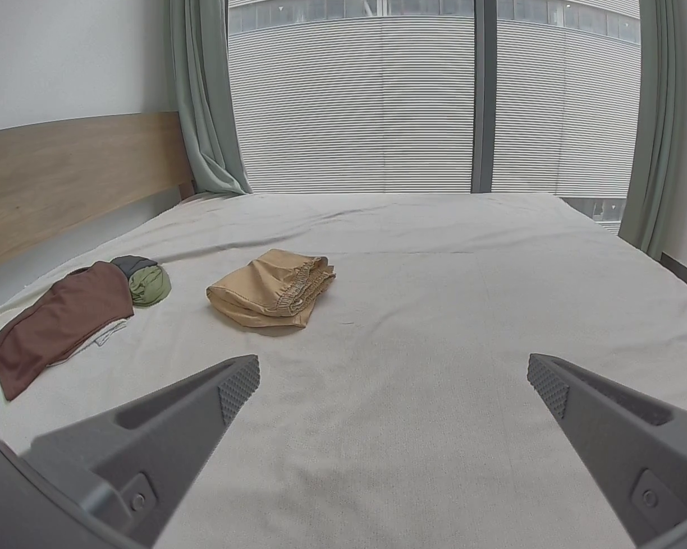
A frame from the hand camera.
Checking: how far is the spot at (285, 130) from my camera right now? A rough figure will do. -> 5 ft.
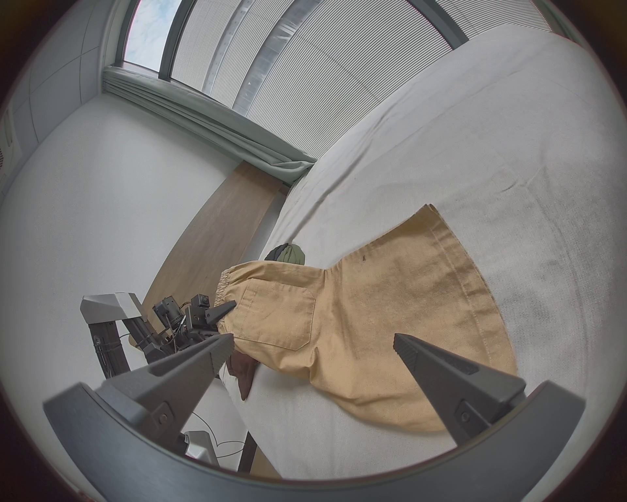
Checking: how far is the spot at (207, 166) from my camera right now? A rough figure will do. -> 4 ft.
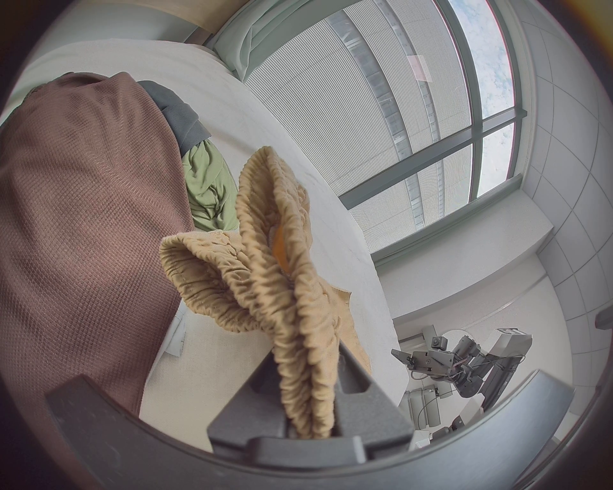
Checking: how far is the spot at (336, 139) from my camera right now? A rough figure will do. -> 4 ft.
